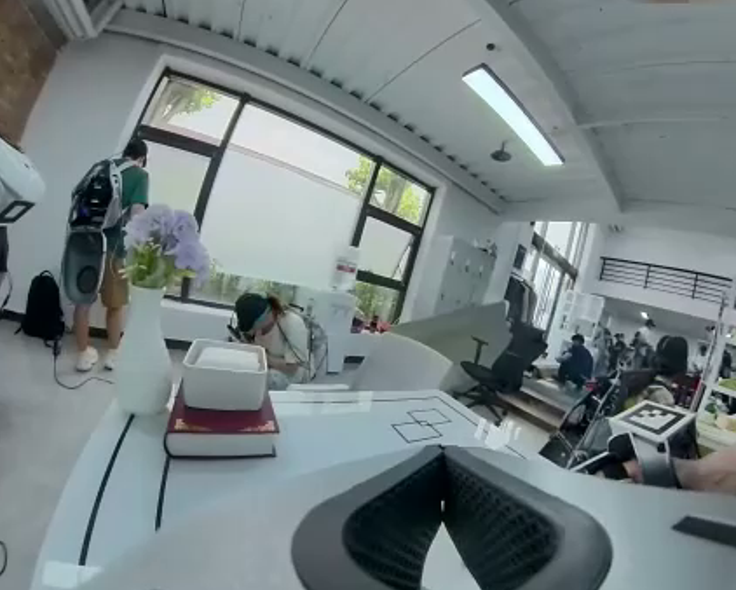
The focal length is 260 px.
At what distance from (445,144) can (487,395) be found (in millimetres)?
3080

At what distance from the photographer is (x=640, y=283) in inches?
156.27

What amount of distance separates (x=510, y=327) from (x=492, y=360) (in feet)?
3.623

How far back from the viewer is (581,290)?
4.377 m

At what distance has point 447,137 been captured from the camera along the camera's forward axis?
283.5 centimetres

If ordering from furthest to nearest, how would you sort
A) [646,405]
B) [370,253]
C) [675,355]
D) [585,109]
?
[370,253]
[585,109]
[675,355]
[646,405]

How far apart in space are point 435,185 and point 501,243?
4.937 ft

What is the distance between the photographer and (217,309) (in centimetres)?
276.3

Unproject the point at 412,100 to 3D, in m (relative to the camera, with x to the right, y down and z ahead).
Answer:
(0.354, -2.019, 2.411)

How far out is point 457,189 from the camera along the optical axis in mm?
3526

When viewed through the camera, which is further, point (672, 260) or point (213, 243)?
point (672, 260)

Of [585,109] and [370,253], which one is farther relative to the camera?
[370,253]

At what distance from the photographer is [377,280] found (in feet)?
12.014

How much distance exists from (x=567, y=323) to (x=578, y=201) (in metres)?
3.228

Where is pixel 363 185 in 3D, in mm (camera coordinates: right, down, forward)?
(-91, -1391, 3336)

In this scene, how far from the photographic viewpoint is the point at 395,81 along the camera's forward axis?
221.2cm

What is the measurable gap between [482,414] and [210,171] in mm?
3731

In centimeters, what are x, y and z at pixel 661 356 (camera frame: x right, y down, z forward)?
(143.8, 28.9, 77.2)

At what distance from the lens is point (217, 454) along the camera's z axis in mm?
339

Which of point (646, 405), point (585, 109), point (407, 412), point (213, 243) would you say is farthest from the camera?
point (213, 243)

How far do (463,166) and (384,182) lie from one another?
1.125 metres

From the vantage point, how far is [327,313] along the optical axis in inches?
105.58

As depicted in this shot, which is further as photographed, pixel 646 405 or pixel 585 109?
pixel 585 109
